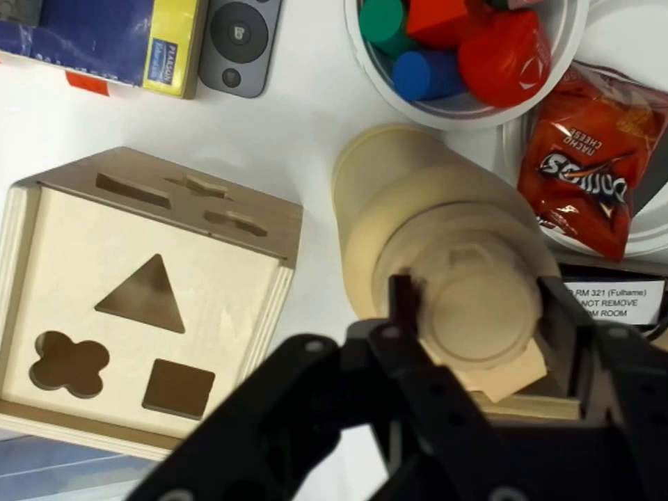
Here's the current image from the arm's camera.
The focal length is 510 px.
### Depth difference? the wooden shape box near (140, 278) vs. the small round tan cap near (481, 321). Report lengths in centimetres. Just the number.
13.6

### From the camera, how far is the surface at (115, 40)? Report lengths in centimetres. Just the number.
32.9

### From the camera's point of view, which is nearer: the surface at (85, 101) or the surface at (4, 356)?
surface at (4, 356)

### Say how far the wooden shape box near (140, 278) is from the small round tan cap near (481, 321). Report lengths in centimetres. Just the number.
20.1

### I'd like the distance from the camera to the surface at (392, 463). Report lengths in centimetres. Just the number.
10.9

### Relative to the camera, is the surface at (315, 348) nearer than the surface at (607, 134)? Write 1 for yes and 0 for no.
1

